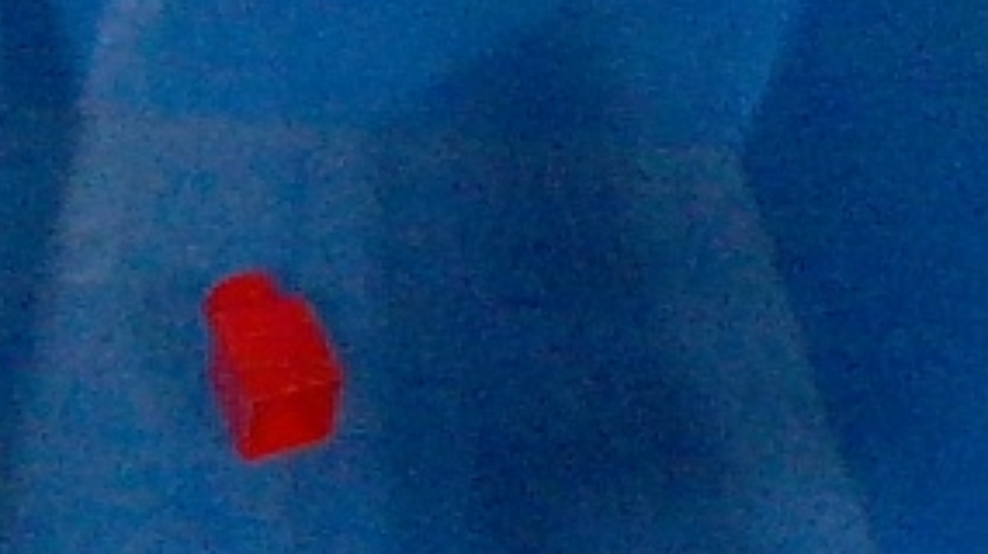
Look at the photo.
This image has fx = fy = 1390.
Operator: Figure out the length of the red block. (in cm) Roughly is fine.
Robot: ~6 centimetres
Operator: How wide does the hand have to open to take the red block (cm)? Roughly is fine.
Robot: ~4 centimetres
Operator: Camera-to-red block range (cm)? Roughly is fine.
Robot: ~45 centimetres
